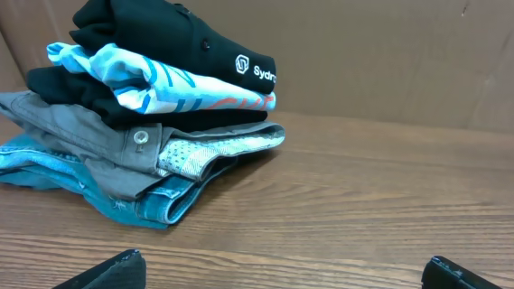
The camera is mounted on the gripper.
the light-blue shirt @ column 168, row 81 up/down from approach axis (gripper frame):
0.021 metres up.
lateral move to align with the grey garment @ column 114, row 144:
0.173 metres to the left.
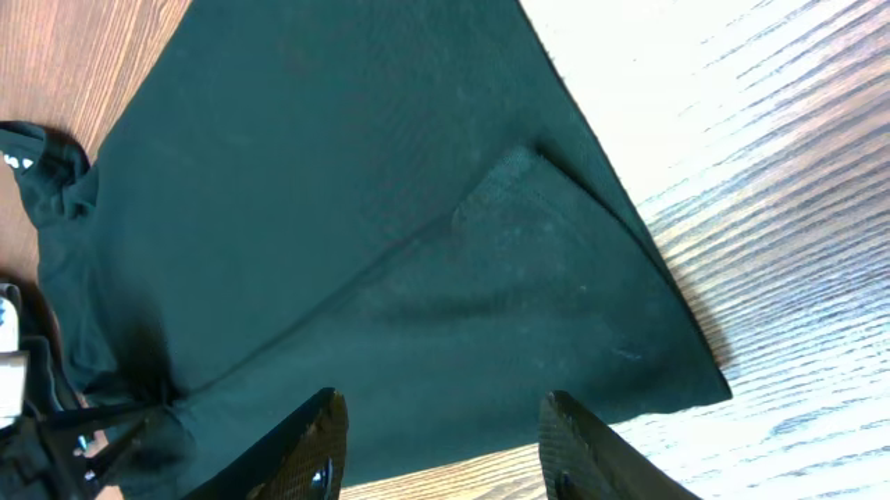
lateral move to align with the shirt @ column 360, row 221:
0.047 metres to the left.
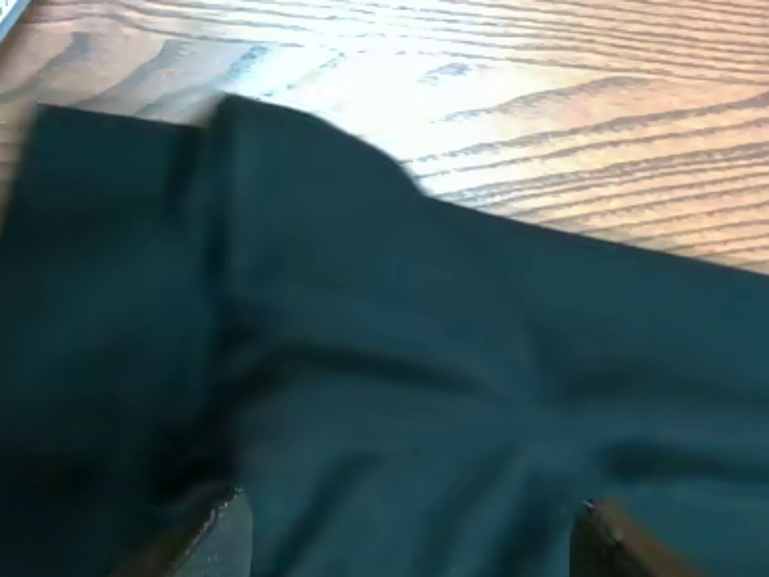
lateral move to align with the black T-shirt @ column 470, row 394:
0.025 metres to the right.
